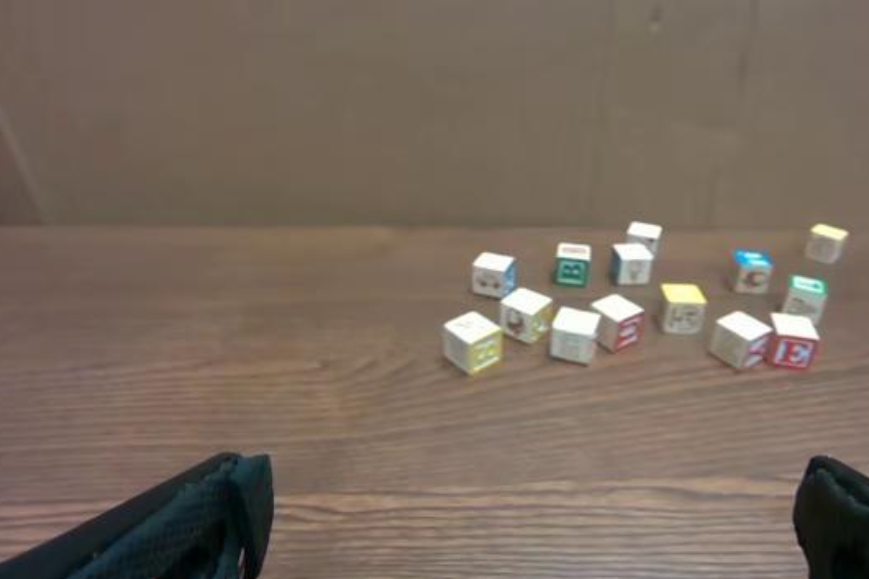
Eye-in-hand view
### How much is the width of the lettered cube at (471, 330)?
Somewhere near 1.8 inches.

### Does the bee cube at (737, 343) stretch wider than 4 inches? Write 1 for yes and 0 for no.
0

